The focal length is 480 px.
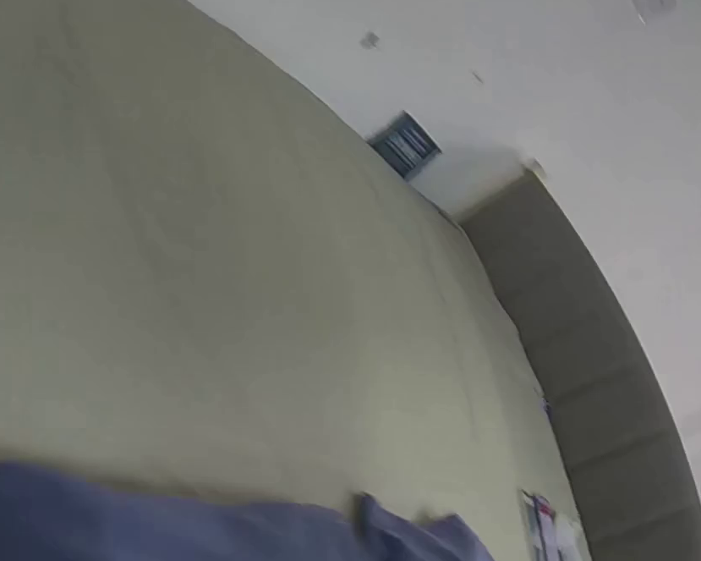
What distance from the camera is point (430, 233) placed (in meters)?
1.062

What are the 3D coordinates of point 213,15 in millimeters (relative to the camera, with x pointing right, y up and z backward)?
(-237, 584, -937)

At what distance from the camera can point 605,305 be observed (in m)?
1.153

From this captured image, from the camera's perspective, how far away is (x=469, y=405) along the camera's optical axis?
598mm

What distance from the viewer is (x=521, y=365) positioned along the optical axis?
3.534ft

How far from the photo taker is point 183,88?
0.499 meters

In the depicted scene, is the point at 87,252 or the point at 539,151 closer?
the point at 87,252

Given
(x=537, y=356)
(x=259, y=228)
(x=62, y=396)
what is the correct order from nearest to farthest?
(x=62, y=396) < (x=259, y=228) < (x=537, y=356)

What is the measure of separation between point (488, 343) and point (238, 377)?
69.1 cm

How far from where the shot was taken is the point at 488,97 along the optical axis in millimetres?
1276

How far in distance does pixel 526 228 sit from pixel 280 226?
112.1cm

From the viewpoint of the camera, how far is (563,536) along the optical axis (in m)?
0.724

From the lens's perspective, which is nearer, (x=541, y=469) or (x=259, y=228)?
(x=259, y=228)

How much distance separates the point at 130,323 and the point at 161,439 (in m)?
0.066

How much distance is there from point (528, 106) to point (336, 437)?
128.6 centimetres

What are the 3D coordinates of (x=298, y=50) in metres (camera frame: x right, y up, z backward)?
(-0.081, 0.535, -1.063)

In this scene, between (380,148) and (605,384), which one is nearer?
(605,384)

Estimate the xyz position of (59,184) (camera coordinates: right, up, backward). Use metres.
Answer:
(-0.165, 0.068, -0.252)

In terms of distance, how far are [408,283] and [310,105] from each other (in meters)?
0.505

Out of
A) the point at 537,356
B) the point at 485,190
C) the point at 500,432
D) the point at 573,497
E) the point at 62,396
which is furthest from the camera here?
the point at 485,190

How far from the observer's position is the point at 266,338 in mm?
319

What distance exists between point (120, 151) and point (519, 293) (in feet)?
3.853

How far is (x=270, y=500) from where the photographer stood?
9.19 inches
